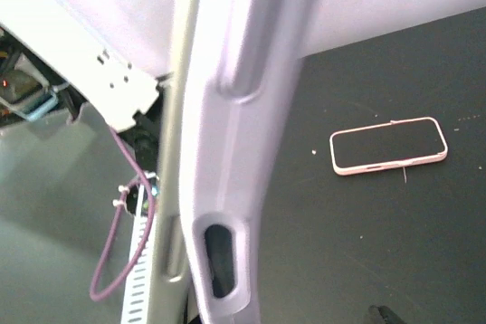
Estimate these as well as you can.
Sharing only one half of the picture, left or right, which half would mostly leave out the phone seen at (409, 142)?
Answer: Left.
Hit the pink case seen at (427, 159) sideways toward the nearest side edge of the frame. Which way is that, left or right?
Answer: Right.
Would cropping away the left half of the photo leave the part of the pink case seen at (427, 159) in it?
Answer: Yes.
